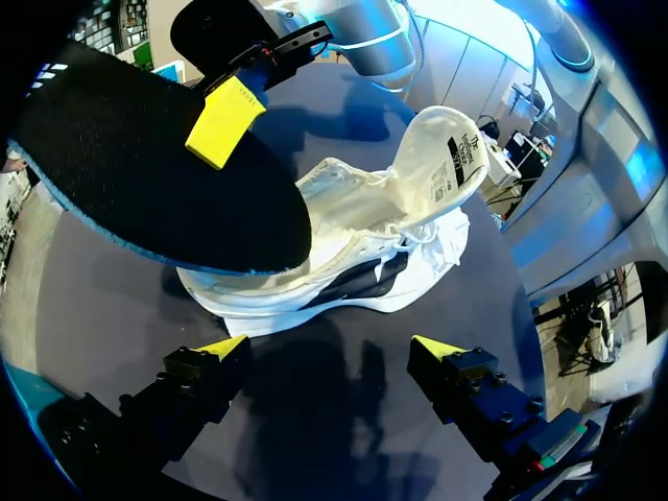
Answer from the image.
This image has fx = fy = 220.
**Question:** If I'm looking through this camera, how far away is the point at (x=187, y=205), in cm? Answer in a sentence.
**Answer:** Measured from the camera, the point at (x=187, y=205) is 6.2 cm away.

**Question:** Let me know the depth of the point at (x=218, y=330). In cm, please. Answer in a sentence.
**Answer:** The depth of the point at (x=218, y=330) is 18.8 cm.

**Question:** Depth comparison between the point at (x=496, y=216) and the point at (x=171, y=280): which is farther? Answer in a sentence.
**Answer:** Seen from the camera, of the point at (x=496, y=216) and the point at (x=171, y=280) the further one is the point at (x=496, y=216).

